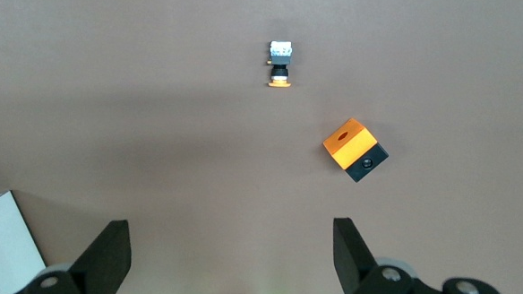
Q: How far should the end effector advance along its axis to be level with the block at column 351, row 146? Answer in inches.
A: about 15.4 inches
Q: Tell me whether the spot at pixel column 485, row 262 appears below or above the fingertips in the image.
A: below
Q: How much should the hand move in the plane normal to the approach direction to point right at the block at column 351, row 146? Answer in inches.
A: 6.8 inches right and 2.5 inches down
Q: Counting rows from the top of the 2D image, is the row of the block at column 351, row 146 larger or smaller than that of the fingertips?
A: smaller
